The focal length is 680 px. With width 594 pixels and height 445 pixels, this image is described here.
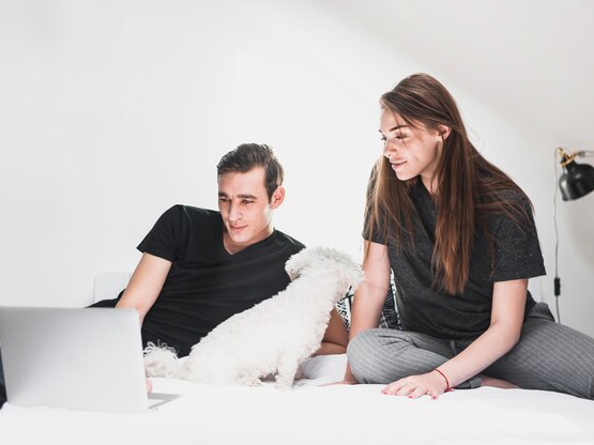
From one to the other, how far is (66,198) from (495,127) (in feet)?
5.63

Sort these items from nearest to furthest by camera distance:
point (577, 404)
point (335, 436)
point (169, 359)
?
point (335, 436)
point (577, 404)
point (169, 359)

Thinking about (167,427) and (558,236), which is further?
(558,236)

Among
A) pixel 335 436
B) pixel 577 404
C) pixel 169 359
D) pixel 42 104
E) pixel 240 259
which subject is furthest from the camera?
pixel 42 104

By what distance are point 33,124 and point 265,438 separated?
193cm

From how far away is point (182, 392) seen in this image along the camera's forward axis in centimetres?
134

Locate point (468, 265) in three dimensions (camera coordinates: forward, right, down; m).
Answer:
(1.66, 0.41, 0.11)

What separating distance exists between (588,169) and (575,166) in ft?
0.16

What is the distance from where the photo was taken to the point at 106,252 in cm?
259

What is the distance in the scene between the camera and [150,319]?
190 centimetres

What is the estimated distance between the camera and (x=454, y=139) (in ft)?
5.60

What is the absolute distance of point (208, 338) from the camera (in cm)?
158

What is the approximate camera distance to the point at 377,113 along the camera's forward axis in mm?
2719

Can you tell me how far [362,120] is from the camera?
2.72 metres

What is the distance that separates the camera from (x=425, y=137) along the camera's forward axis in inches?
65.9

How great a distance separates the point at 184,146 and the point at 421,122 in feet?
4.04

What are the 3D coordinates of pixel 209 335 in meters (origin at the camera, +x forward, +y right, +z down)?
(1.60, -0.21, 0.26)

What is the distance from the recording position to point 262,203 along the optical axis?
6.35 feet

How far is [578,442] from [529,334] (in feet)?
2.12

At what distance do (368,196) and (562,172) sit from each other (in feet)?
4.10

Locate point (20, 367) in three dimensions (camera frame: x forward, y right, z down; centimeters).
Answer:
(118, -48, 25)

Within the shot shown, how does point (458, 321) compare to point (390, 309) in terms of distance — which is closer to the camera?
point (458, 321)

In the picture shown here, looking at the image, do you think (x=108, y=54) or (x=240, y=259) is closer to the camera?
(x=240, y=259)
